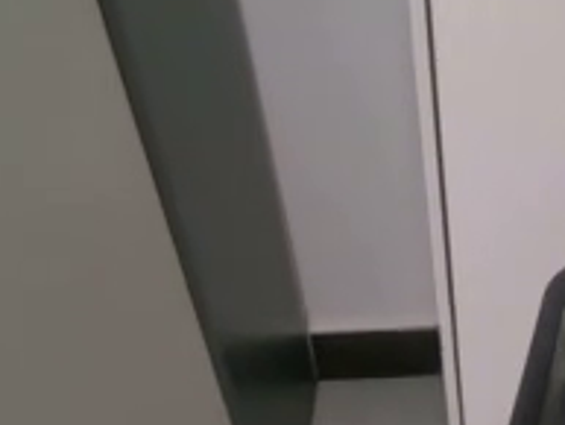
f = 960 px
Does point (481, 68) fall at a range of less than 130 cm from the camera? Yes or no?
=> yes
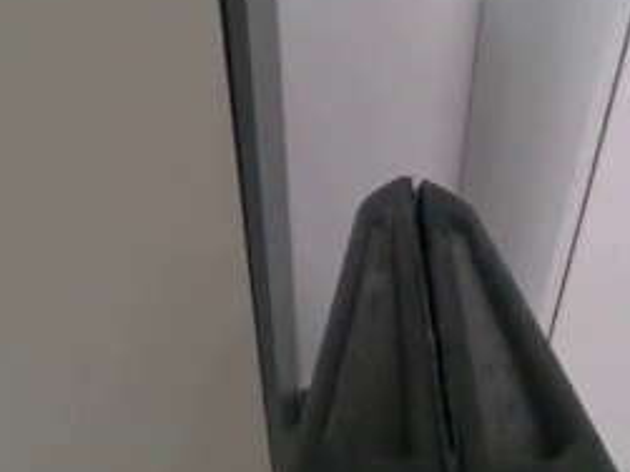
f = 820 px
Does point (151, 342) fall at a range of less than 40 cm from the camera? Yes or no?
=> no
